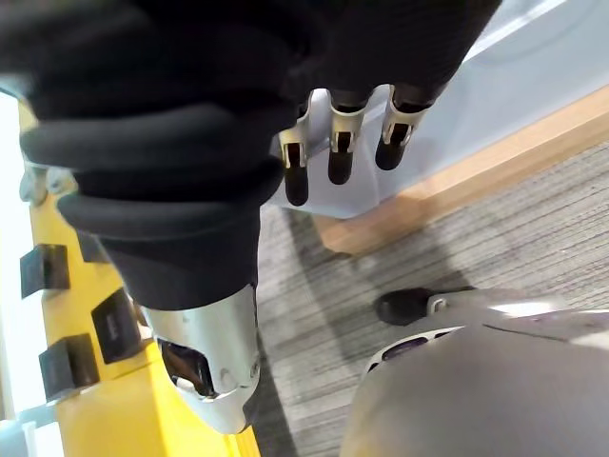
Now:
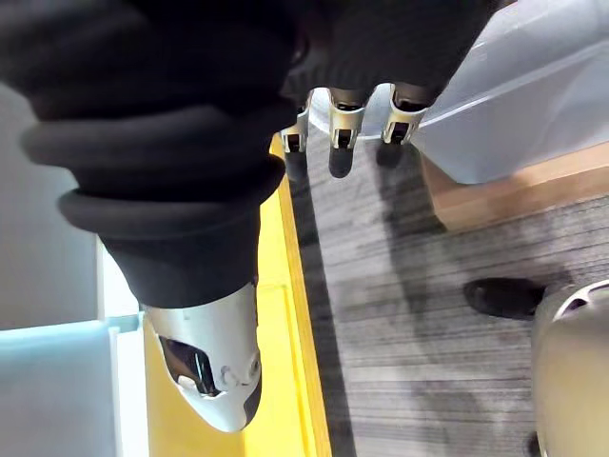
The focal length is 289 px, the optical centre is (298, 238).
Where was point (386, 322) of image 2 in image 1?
[317, 351]
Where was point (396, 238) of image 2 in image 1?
[311, 269]
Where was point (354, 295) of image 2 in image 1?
[283, 331]
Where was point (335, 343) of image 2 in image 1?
[273, 383]
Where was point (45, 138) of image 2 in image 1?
on the gripper
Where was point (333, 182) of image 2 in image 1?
hidden
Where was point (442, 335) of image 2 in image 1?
[366, 353]
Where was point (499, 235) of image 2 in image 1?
[392, 252]
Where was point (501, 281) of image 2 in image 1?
[403, 293]
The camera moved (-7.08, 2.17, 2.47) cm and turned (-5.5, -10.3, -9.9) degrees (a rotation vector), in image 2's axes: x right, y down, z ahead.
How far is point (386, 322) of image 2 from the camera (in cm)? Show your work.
Same point in image 1: (317, 351)
Lens distortion: small
Without the rotation = (317, 351) rotated by (5.5, 10.3, 9.9) degrees = (351, 328)
Disparity in x = 351 - 386 = -35 px
Pixels from centre = 351 - 298 = 53 px
Depth = (focal length * move right - pixels from centre * move ahead) / disparity = (289 * (-7.08) - 53 * 2.47) / (-35) = (-2046.12 - 130.91) / (-35) = -2177.03 / (-35) = 62.2 cm
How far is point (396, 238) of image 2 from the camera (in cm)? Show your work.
Same point in image 1: (311, 269)
Lens distortion: small
Without the rotation = (311, 269) rotated by (5.5, 10.3, 9.9) degrees = (360, 248)
Disparity in x = 360 - 396 = -36 px
Pixels from centre = 360 - 298 = 62 px
Depth = (focal length * move right - pixels from centre * move ahead) / disparity = (289 * (-7.08) - 62 * 2.47) / (-36) = (-2046.12 - 153.14) / (-36) = -2199.26 / (-36) = 61.1 cm
